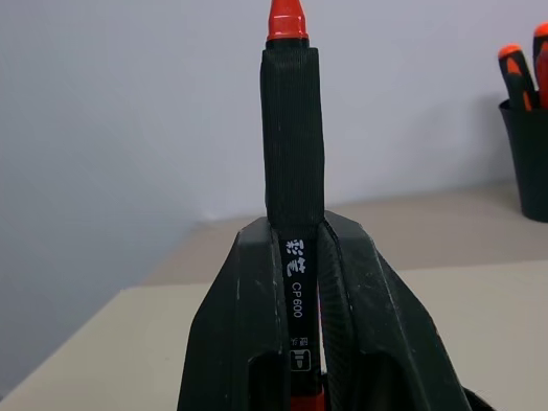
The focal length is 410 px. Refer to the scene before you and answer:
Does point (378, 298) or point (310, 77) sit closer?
point (378, 298)

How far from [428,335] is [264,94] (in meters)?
0.061

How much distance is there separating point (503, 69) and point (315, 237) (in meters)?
0.421

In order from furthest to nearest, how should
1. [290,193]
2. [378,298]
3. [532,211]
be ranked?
[532,211]
[290,193]
[378,298]

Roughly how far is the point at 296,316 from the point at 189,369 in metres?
0.038

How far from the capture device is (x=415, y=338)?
0.063m

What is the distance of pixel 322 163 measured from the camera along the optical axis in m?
0.096

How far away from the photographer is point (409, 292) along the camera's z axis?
0.231 feet

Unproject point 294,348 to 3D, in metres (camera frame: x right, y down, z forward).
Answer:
(0.004, 0.032, 0.093)

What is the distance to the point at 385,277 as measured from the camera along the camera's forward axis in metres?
0.073

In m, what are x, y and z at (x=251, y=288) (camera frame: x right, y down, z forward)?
(-0.004, 0.014, 0.070)

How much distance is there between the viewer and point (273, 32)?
96 millimetres

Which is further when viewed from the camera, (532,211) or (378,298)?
(532,211)

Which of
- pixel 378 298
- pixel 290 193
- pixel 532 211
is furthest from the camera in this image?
pixel 532 211

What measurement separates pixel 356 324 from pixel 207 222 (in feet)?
2.066

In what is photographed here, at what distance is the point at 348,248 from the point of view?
0.265 feet

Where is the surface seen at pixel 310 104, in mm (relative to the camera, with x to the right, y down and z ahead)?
(8, -23, 94)

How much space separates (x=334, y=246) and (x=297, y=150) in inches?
0.93

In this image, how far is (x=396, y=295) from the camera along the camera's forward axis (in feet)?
0.227

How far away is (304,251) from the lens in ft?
0.305

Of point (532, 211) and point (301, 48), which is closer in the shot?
point (301, 48)

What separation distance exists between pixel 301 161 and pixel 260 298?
0.120 ft

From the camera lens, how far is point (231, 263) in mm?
80
